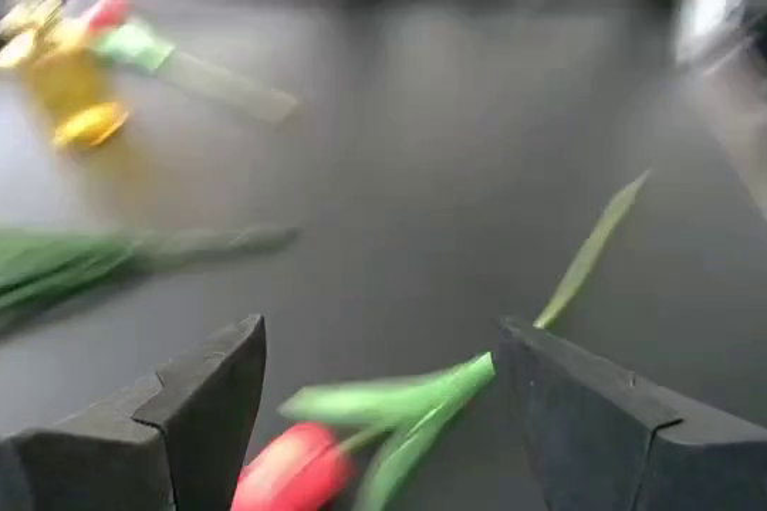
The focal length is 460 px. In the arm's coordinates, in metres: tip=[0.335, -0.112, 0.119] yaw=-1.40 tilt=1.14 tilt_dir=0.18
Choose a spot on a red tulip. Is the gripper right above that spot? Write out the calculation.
Red tulip: at (290, 466)
Going straight down, the gripper lands: below the picture
Offset right in the picture ≈ -0.035 m
Offset up in the picture ≈ 0.011 m
Picture right, in the arm's axes = (cos(yaw), sin(yaw)) = (cos(-1.40), sin(-1.40)) = (0.170, -0.985)
Picture up, in the arm's axes = (-sin(yaw), cos(yaw)) = (0.985, 0.170)
Move = offset right × picture right + offset up × picture up = -0.035 × (0.170, -0.985) + 0.011 × (0.985, 0.170) = (0.005, 0.036) m
New position = tip + move = (0.335, -0.112) + (0.005, 0.036) = (0.340, -0.076) m
Distance to move = √(0.005² + 0.036²) = 0.036 m
Lined up (within 0.02 m)? 0.036 ≥ 0.02, so no
